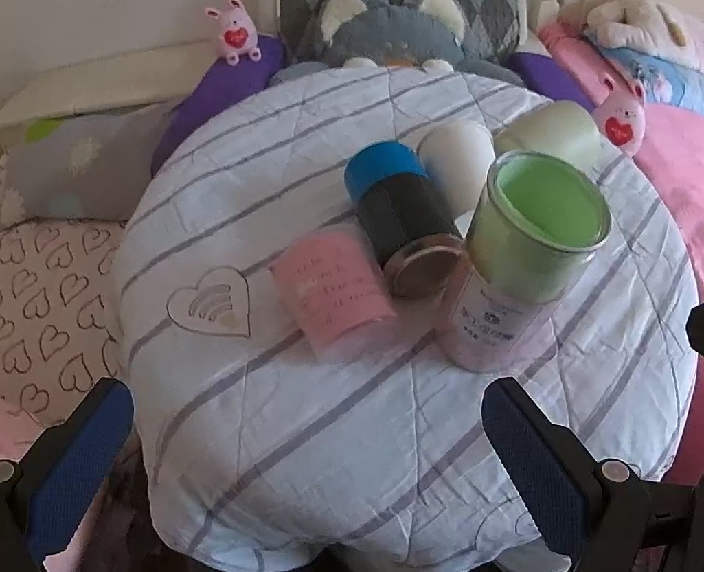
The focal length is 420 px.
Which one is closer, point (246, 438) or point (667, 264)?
point (246, 438)

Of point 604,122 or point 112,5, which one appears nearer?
point 604,122

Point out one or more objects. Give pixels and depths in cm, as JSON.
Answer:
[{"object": "pink cup", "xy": [338, 291], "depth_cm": 24.5}, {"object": "blue cap", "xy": [384, 168], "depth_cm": 30.7}]

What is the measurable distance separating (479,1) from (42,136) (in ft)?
4.273

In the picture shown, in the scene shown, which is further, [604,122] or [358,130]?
[604,122]

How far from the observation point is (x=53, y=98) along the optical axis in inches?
42.61

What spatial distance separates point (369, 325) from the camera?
9.60 inches

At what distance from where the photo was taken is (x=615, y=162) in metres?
0.415

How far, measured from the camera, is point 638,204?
0.371 m

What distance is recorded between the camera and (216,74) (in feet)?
2.737

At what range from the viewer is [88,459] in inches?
3.10

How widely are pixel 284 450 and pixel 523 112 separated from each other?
0.461 metres

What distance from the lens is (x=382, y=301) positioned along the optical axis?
25.0cm

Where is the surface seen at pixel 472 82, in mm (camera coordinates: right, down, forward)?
(172, -273, 517)

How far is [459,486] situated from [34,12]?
1.924 meters

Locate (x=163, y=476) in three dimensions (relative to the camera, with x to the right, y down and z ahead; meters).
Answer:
(-0.137, 0.146, 0.273)

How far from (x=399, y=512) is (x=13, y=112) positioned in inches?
65.53

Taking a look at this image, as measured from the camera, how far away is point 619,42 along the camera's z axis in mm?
856
